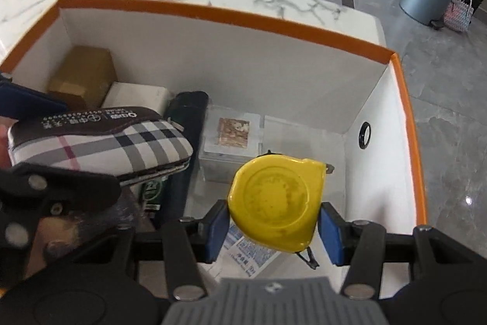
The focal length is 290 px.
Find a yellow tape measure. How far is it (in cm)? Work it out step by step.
Pixel: (278, 202)
Endpoints: (265, 246), (282, 154)
Size in pixels = √((282 - 265)² + (246 - 154)²) = 94 px
True size ≈ 4.7 cm
Depth = focal length × true size / size in pixels = 290 × 4.7 / 94 = 14.5 cm
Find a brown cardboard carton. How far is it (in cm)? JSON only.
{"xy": [83, 76], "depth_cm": 20.9}
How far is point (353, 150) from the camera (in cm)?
26.3
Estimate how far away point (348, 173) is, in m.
0.264
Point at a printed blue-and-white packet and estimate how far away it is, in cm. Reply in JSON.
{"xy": [246, 253], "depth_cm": 20.6}
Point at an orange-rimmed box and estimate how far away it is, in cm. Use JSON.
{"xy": [217, 14], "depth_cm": 19.5}
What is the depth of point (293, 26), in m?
0.197
